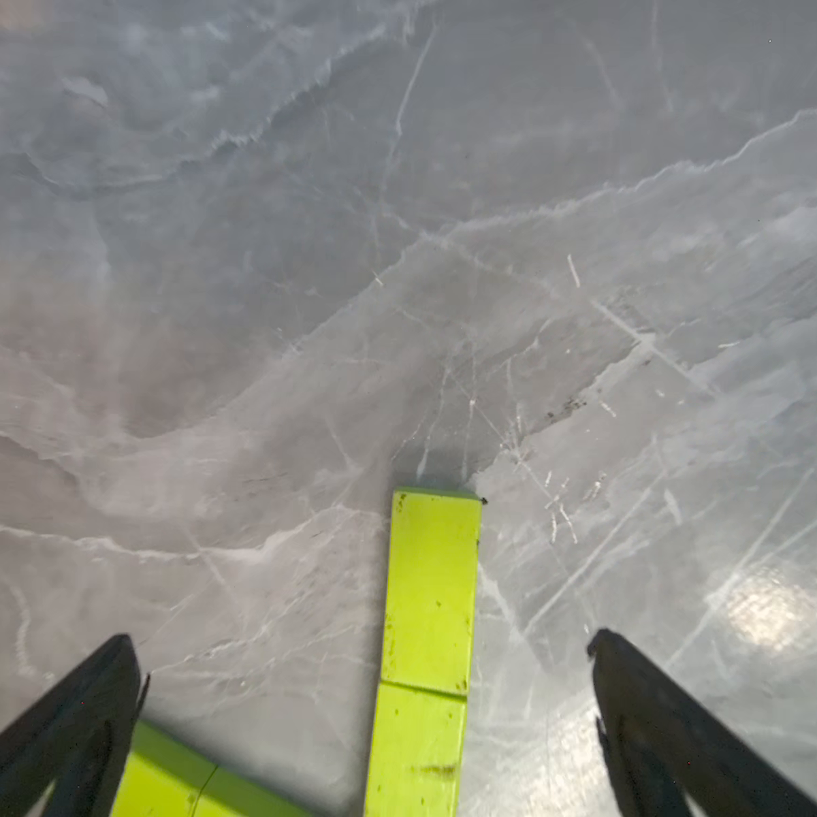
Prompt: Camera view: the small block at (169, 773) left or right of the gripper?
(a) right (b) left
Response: (b) left

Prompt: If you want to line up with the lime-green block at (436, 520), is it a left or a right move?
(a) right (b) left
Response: (a) right

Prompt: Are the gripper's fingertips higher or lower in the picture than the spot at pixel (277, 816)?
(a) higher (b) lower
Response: (a) higher

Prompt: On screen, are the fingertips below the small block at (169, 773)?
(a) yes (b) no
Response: (b) no

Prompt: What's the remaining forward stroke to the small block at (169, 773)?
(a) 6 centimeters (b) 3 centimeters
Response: (b) 3 centimeters

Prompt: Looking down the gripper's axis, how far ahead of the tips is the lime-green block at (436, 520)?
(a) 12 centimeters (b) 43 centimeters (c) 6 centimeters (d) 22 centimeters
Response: (c) 6 centimeters

